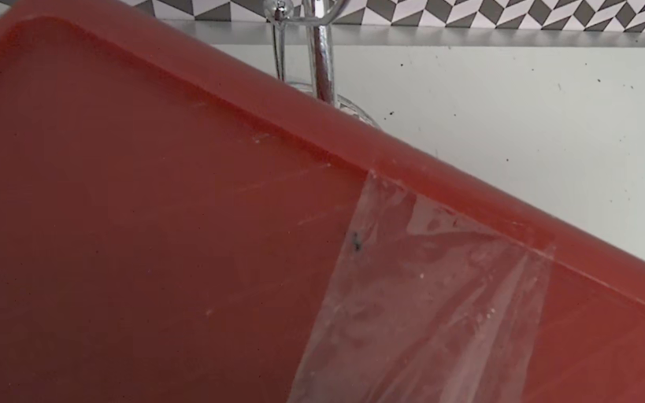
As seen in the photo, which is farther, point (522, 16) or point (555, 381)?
point (522, 16)

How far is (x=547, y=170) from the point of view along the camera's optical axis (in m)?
0.431

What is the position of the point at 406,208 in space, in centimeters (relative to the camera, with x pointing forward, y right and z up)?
(12.3, 2.1, -0.1)

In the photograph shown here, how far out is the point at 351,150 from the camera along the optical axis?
0.127 m

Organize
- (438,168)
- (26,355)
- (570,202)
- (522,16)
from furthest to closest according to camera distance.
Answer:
(522,16) > (570,202) > (438,168) > (26,355)

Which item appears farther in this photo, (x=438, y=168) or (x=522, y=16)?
(x=522, y=16)

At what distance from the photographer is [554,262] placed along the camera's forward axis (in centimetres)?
12.3

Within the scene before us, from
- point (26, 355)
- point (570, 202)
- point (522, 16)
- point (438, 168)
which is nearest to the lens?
point (26, 355)

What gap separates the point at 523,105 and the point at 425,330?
0.392m

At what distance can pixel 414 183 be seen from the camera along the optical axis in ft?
0.410

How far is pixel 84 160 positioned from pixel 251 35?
1.117 feet

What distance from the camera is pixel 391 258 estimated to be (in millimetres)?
119

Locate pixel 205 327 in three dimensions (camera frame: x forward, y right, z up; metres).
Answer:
(0.111, -0.022, -0.023)

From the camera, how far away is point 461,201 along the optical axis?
12.5 centimetres

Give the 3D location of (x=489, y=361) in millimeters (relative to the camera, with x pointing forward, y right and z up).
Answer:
(113, 37, -32)

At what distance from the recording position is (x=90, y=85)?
0.414ft

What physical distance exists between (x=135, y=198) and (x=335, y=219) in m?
0.042

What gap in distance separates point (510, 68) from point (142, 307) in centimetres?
43.7

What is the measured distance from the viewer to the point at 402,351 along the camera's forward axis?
0.112 metres

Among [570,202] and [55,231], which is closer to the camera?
[55,231]

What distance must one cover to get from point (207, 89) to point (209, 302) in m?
0.046

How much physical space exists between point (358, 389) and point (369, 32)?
39.4 centimetres

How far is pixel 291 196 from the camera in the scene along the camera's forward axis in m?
0.122
